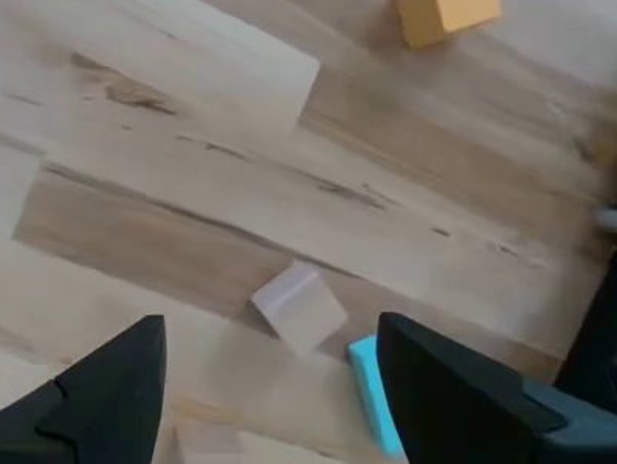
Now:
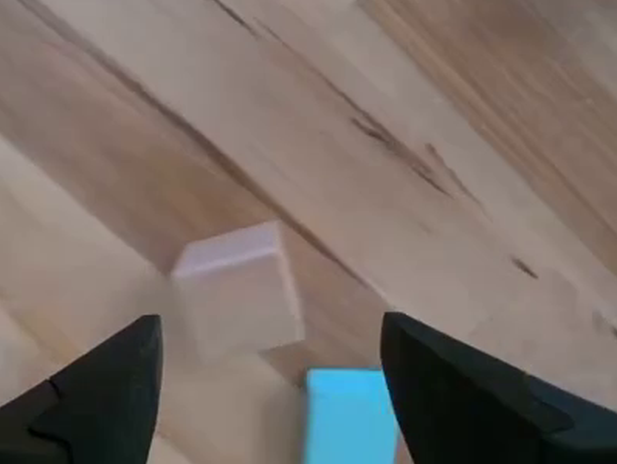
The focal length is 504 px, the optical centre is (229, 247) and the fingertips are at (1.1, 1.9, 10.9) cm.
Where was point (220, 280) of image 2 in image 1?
[293, 304]
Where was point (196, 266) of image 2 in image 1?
[271, 305]
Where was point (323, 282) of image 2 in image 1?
[342, 286]
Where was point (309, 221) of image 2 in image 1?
[316, 253]
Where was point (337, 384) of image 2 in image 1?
[370, 345]
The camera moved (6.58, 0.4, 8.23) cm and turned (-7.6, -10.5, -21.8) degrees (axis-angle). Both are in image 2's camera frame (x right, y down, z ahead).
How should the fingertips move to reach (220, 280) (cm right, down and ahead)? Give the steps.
Match in image 1: (293, 304)
Lens distortion: small
Corrected for the turn = (293, 304) rotated by (7.6, 10.5, 21.8) degrees = (373, 277)
Disparity in x = 373 - 220 = 153 px
Pixels from centre = 373 - 229 = 144 px
Depth = (focal length * move right - pixels from centre * move ahead) / disparity = (504 * 6.58 - 144 * 8.23) / 153 = (3316.32 - 1185.12) / 153 = 2131.2 / 153 = 13.9 cm
Right of the camera = (x - centre x) * depth / focal length = (220 - 229) * 13.9 / 504 = -0.2 cm
Down from the camera = (y - centre y) * depth / focal length = (280 - 247) * 13.9 / 504 = 0.9 cm
Offset = (right, down, depth) - fingertips = (-0.2, 0.9, 13.9) - (1.1, 1.9, 10.9) = (-1.3, -1.0, 3.0) cm
Would closing now pinch that exact spot? no
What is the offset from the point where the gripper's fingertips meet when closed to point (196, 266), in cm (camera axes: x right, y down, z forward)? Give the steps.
Match in image 1: (271, 305)
Lens distortion: small
Corrected for the turn = (271, 305) rotated by (7.6, 10.5, 21.8) degrees = (351, 269)
Disparity in x = 351 - 196 = 155 px
Pixels from centre = 351 - 229 = 122 px
Depth = (focal length * move right - pixels from centre * move ahead) / disparity = (504 * 6.58 - 122 * 8.23) / 155 = (3316.32 - 1004.06) / 155 = 2312.26 / 155 = 14.9 cm
Right of the camera = (x - centre x) * depth / focal length = (196 - 229) * 14.9 / 504 = -1.0 cm
Down from the camera = (y - centre y) * depth / focal length = (266 - 247) * 14.9 / 504 = 0.6 cm
Offset = (right, down, depth) - fingertips = (-1.0, 0.6, 14.9) - (1.1, 1.9, 10.9) = (-2.1, -1.3, 4.0) cm
Would closing now pinch that exact spot? no
